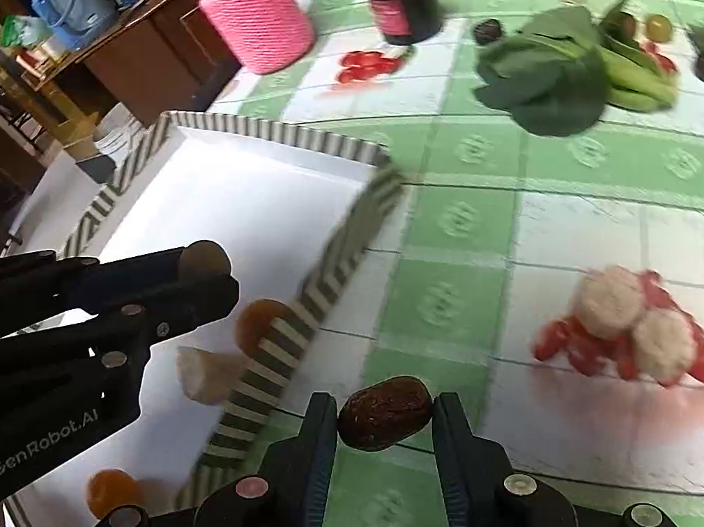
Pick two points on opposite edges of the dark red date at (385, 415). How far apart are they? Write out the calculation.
Actual span ≈ 1.9 cm
Edge pixels: (371, 386), (398, 443)
Span in pixels = √((398 - 371)² + (443 - 386)²) = 63 px
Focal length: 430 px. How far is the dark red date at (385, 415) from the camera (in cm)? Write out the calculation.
Distance = focal length · actual span / span in pixels = 430 · 1.9 / 63 = 13.0 cm
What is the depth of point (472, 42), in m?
0.29
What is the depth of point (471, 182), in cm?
23.1
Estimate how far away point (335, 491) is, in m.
0.18
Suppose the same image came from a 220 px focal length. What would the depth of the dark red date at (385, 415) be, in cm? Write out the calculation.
Distance = focal length · actual span / span in pixels = 220 · 1.9 / 63 = 6.6 cm
